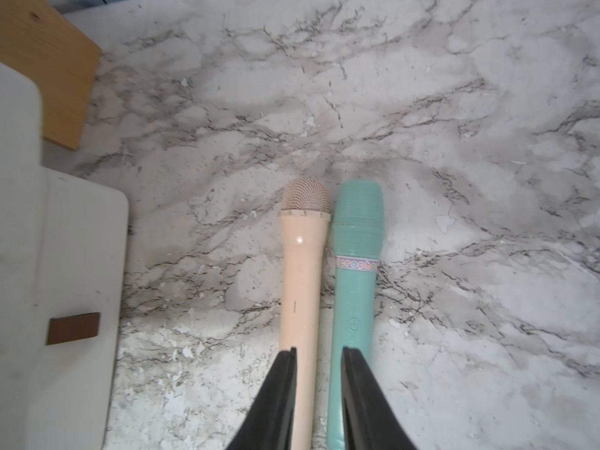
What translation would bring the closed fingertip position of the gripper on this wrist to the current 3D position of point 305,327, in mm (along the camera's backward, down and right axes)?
(-112, 29, -1)

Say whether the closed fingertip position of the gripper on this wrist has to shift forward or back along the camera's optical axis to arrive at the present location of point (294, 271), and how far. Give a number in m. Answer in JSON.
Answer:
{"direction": "forward", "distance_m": 0.117}

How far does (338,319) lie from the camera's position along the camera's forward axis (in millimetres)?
202

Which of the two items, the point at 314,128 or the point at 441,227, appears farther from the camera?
the point at 314,128

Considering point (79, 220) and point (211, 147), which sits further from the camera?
point (211, 147)

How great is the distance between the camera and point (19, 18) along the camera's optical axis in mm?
292

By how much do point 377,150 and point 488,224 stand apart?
0.385 feet

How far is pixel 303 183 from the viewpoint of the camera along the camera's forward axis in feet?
0.714

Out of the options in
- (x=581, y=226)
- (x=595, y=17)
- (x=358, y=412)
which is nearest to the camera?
(x=358, y=412)

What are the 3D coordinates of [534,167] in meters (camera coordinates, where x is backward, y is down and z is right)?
(-0.211, -0.048, 0.207)

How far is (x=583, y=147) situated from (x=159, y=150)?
0.432 m

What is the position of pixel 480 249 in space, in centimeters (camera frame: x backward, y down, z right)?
(-21.2, 2.0, 15.8)

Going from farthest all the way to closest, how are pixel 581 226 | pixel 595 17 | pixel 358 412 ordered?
1. pixel 595 17
2. pixel 581 226
3. pixel 358 412

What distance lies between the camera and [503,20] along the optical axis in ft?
0.783

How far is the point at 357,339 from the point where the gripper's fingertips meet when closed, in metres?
0.113

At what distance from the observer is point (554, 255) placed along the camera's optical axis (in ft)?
0.646

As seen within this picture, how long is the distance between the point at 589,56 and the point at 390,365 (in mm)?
314

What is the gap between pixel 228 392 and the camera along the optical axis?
0.809 ft

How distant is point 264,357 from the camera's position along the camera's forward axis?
243 millimetres

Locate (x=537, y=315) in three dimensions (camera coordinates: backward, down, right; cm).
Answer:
(-19.3, 6.8, 19.1)

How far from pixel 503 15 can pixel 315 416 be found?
40.0cm

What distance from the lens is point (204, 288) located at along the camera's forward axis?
0.889ft

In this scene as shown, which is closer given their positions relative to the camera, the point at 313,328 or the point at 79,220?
the point at 313,328

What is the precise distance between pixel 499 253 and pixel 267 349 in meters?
0.224

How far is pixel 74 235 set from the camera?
0.242m

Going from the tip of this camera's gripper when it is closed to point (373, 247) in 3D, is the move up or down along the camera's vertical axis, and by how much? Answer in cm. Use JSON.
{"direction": "up", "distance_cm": 3.3}

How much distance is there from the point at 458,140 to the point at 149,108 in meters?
0.365
